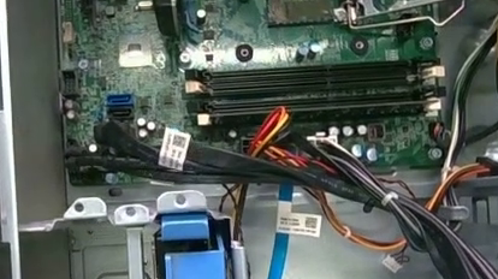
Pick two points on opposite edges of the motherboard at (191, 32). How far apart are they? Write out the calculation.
Actual span ≈ 24.3 cm
Edge pixels: (60, 32), (434, 32)
Span in pixels = 434 − 60 = 374 px
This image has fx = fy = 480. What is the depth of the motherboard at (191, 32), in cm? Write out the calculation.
Distance from the camera = focal length × actual span / span in pixels = 480 × 24.3 / 374 = 31.2 cm
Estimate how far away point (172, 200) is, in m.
0.17
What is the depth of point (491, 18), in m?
0.31
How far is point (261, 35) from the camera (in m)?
0.31
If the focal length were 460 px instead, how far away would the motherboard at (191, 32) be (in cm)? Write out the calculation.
Distance from the camera = focal length × actual span / span in pixels = 460 × 24.3 / 374 = 29.9 cm
